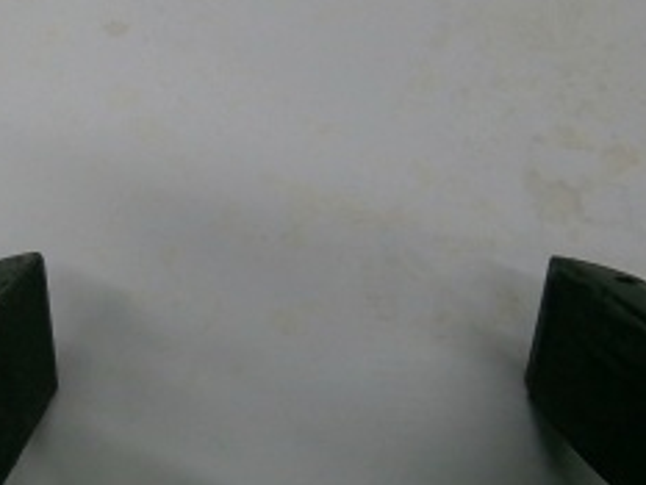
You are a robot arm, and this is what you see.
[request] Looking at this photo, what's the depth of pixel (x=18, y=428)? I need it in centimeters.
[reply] Its depth is about 7.6 cm.
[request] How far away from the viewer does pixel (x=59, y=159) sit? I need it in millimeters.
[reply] Around 122 mm.
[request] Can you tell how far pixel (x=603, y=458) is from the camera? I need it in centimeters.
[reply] Its depth is about 8.4 cm.
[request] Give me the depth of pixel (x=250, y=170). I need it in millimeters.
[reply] Its depth is about 128 mm.
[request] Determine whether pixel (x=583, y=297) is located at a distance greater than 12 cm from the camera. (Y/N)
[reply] N.
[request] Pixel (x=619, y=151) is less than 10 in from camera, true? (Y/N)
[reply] Y.
